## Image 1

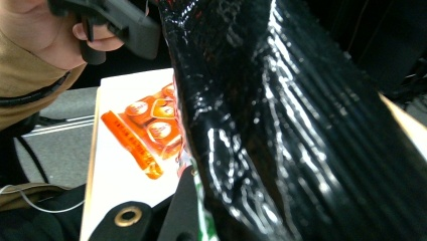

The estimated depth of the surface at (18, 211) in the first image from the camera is 336 mm.
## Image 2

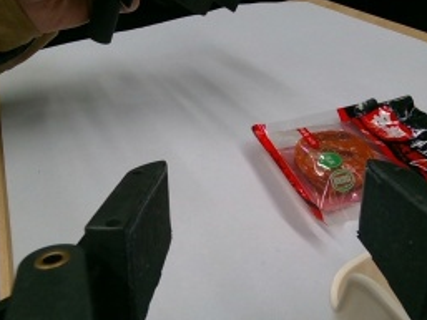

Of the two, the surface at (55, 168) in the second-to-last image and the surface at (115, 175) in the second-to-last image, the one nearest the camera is the surface at (115, 175) in the second-to-last image.
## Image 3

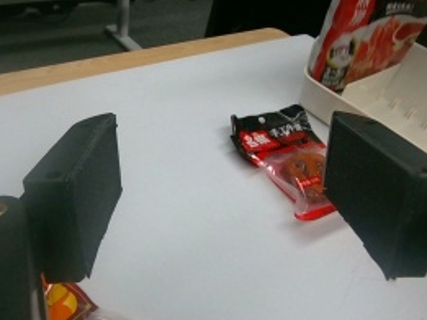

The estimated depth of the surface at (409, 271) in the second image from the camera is 74 mm.
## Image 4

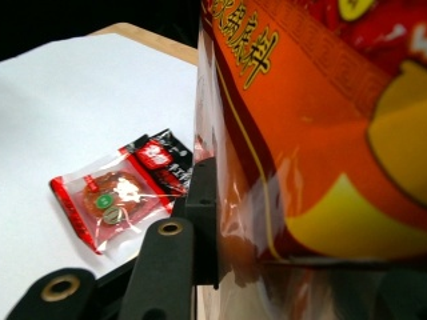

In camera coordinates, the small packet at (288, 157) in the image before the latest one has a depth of 371 mm.
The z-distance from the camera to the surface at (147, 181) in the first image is 310 mm.
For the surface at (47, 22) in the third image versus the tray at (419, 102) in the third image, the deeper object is the surface at (47, 22) in the third image.
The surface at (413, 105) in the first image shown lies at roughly 1468 mm from the camera.
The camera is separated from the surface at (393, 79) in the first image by 1407 mm.
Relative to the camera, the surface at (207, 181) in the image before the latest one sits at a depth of 346 mm.
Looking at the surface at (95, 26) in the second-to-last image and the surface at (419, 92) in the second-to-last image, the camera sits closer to the surface at (419, 92) in the second-to-last image.
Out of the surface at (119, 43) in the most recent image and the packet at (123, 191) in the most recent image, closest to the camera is the packet at (123, 191) in the most recent image.
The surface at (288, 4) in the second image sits 625 mm from the camera.
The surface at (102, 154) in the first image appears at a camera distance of 343 mm.
